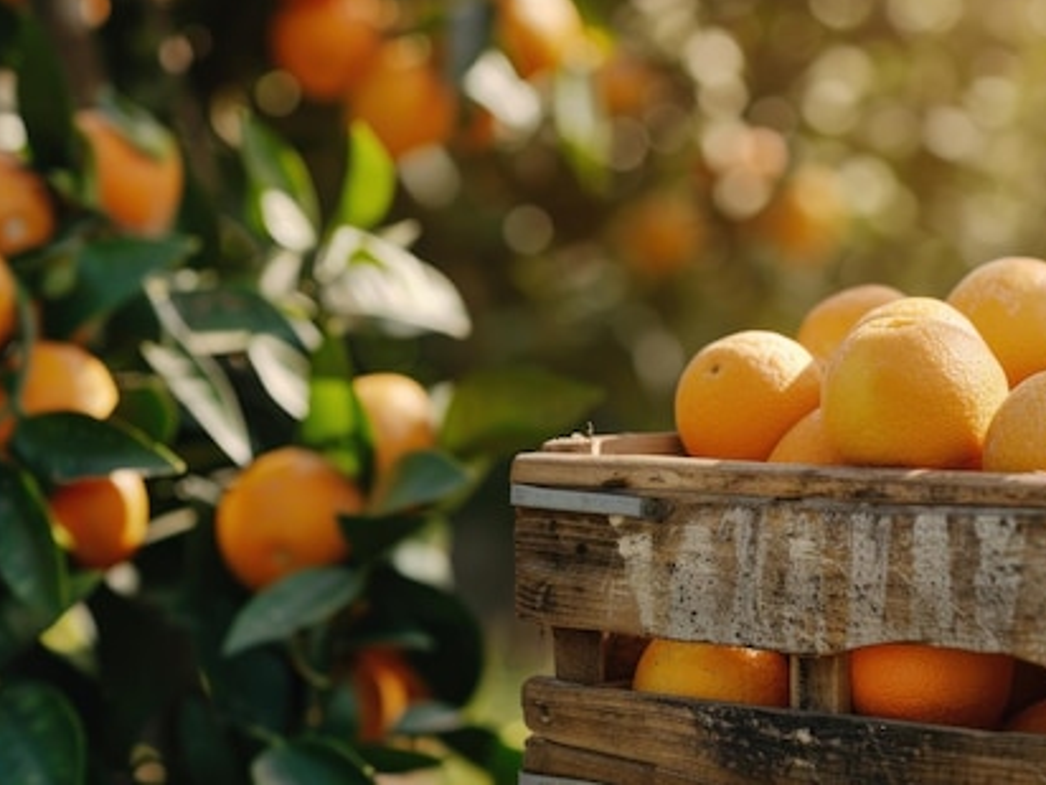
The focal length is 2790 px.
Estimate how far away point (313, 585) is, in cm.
143.8
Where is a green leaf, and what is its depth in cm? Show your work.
Pixel: (87, 448)
Opposite edges: (11, 440), (181, 461)
Span in the image = √((181 − 11)² + (461 − 440)²) = 171 px
Physical span ≈ 8.6 cm
Depth = focal length × physical span ÷ span in the image = 2790 × 8.6 ÷ 171 = 140.3 cm
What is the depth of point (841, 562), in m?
1.13
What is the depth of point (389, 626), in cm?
152.5
